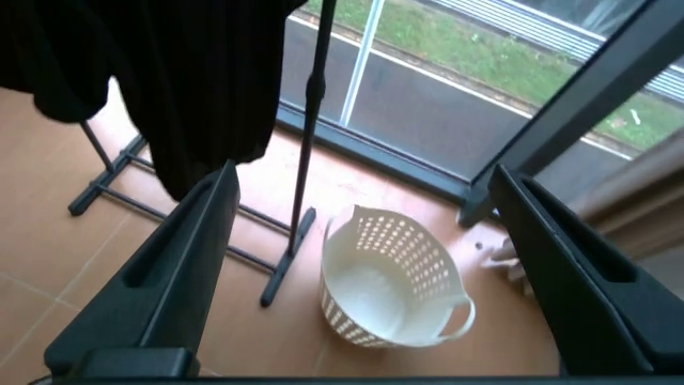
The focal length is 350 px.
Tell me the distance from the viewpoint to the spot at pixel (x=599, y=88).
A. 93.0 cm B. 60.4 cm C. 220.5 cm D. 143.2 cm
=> A
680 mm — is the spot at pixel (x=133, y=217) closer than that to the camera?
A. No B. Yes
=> A
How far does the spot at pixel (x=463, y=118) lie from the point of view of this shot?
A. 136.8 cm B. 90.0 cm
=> A
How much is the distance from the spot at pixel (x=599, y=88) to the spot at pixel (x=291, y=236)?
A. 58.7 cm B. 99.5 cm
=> B
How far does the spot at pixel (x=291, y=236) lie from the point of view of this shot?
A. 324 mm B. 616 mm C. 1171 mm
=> C
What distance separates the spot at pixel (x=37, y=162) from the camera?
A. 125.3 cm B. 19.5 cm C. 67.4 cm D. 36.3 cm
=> A
